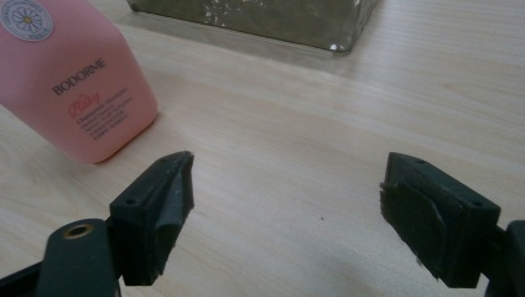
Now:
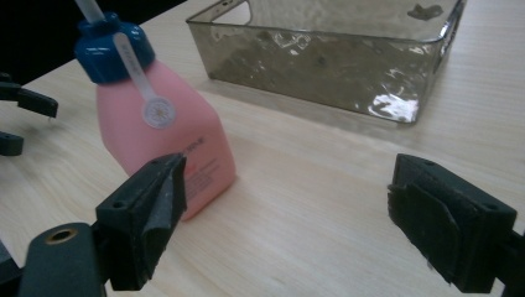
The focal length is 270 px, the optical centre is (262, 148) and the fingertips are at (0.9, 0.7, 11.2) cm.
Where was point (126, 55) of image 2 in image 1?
out of view
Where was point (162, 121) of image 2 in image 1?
[34, 32]
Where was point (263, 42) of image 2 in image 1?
out of view
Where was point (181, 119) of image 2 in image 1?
[63, 32]
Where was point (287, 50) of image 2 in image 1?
out of view
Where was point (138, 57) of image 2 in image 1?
out of view
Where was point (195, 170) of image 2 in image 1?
[98, 101]
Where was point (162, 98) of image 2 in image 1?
[31, 1]
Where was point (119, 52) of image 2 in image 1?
out of view
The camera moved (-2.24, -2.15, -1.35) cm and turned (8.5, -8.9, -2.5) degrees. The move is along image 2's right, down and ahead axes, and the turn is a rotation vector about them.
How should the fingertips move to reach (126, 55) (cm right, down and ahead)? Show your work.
Same point in image 1: out of view, so can't triangulate
Depth by eye ≈ 13.7 cm
Right of the camera = (x - centre x) × depth / focal length = (126 - 262) × 13.7 / 270 = -6.9 cm
Down from the camera = (y - centre y) × depth / focal length = (55 - 148) × 13.7 / 270 = -4.7 cm
From the fingertips = (right, down, depth) - fingertips = (-6.9, -4.7, 13.7) - (0.9, 0.7, 11.2) = (-7.8, -5.4, 2.5) cm
Would the fingertips close on that exact spot? no
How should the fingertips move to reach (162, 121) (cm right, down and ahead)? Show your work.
Same point in image 1: (34, 32)
Lens distortion: small
Corrected for the turn = (34, 32) rotated by (-8.5, 8.9, 2.5) degrees = (110, 79)
Parallax in x = 110 - 162 = -52 px
Pixels from centre = 110 - 262 = -152 px
Depth = (focal length × move right - pixels from centre × move ahead) / parallax = (270 × (-2.24) - (-152) × (-1.35)) / (-52) = (-604.8 - 205.2) / (-52) = -810 / (-52) = 15.6 cm
Right of the camera = (x - centre x) × depth / focal length = (162 - 262) × 15.6 / 270 = -5.8 cm
Down from the camera = (y - centre y) × depth / focal length = (121 - 148) × 15.6 / 270 = -1.6 cm
From the fingertips = (right, down, depth) - fingertips = (-5.8, -1.6, 15.6) - (0.9, 0.7, 11.2) = (-6.7, -2.3, 4.4) cm
Would the fingertips close on that exact spot? no
